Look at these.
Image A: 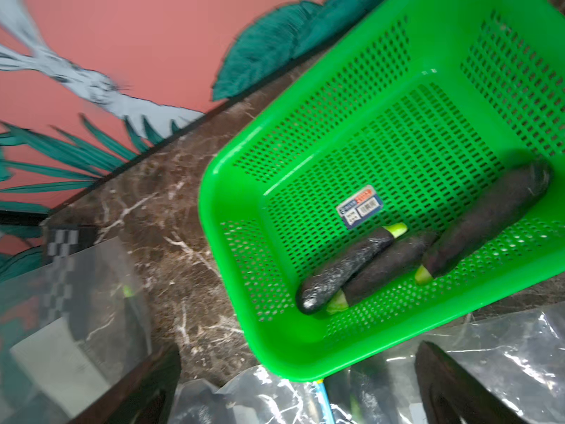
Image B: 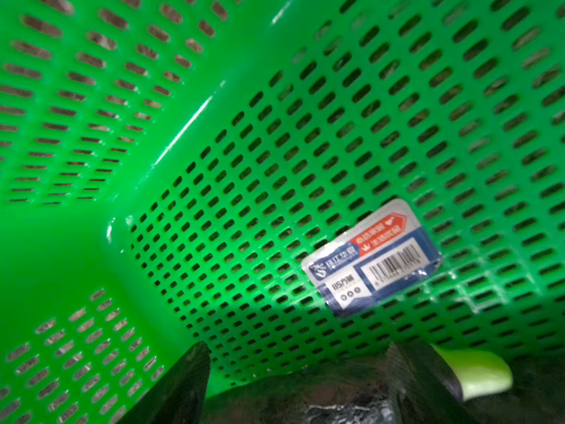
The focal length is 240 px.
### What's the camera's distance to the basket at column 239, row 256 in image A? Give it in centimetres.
30.5 cm

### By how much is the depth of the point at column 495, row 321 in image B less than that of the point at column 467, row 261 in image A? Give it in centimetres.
13.1 cm

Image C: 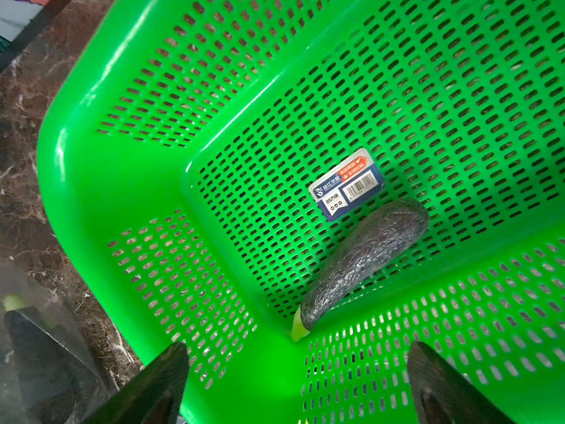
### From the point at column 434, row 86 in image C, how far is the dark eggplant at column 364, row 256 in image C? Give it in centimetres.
12.3 cm

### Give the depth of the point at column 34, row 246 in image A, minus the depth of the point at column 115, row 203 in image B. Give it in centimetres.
56.0 cm

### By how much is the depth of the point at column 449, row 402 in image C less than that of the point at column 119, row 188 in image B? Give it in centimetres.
6.7 cm

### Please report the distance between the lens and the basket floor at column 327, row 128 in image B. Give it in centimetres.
9.8 cm

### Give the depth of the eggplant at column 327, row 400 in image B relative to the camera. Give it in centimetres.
10.2 cm

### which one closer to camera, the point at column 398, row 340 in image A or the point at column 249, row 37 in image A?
the point at column 398, row 340 in image A

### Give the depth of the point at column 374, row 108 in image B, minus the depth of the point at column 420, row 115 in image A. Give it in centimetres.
-19.9 cm

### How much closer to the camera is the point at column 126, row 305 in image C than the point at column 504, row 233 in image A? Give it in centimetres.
5.5 cm

